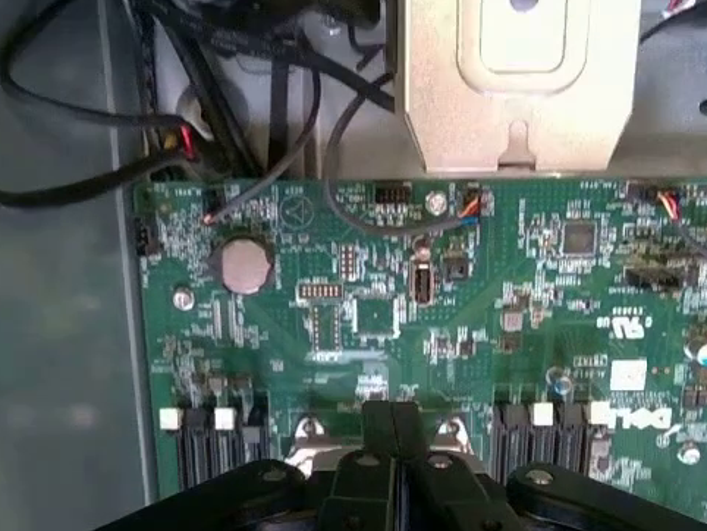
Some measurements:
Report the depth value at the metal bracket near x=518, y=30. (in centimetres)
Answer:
11.6
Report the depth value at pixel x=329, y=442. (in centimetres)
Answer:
22.5
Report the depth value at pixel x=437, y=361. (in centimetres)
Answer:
22.0
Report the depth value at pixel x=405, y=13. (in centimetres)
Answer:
11.6
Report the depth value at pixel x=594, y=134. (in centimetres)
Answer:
12.1
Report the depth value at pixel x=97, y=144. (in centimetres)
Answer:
18.6
